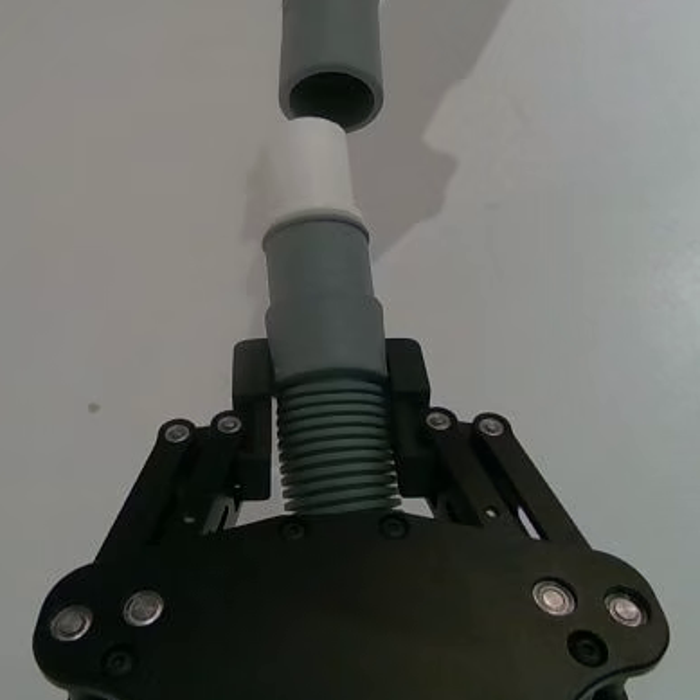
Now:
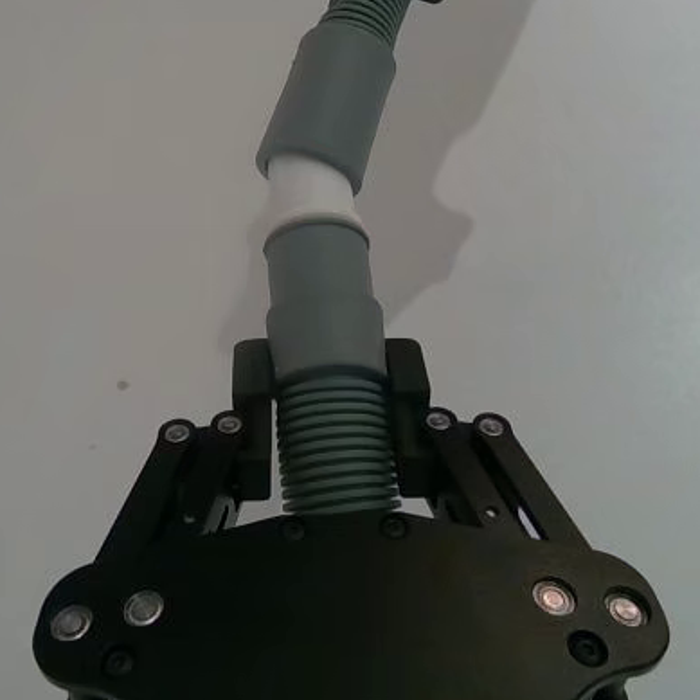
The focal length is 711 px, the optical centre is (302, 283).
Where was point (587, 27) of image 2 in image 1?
[538, 32]
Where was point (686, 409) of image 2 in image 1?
[644, 415]
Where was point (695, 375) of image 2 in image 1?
[652, 380]
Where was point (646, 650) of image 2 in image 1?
on the gripper
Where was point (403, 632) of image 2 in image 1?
on the gripper
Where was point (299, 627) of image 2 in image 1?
on the gripper
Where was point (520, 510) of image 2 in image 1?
on the gripper
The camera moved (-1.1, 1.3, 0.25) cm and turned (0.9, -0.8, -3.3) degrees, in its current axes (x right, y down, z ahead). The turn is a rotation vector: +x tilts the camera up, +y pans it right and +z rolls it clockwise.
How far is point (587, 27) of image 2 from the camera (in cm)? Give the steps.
Match in image 1: (538, 32)
Lens distortion: small
With the camera's turn undone = (538, 32) rotated by (-0.9, 0.8, 3.3) degrees = (562, 58)
Disparity in y = 58 - 27 = 31 px
Pixels from centre = 58 - 283 = -225 px
Depth = (focal length * move down - pixels from centre * move ahead) / disparity = (711 * 1.3 - (-225) * 0.25) / 31 = (924.3 - (-56.25)) / 31 = 980.55 / 31 = 31.6 cm
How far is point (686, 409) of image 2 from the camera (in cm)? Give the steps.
Match in image 1: (644, 415)
Lens distortion: small
With the camera's turn undone = (644, 415) rotated by (-0.9, 0.8, 3.3) degrees = (649, 448)
Disparity in y = 448 - 409 = 39 px
Pixels from centre = 448 - 283 = 165 px
Depth = (focal length * move down - pixels from centre * move ahead) / disparity = (711 * 1.3 - 165 * 0.25) / 39 = (924.3 - 41.25) / 39 = 883.05 / 39 = 22.6 cm
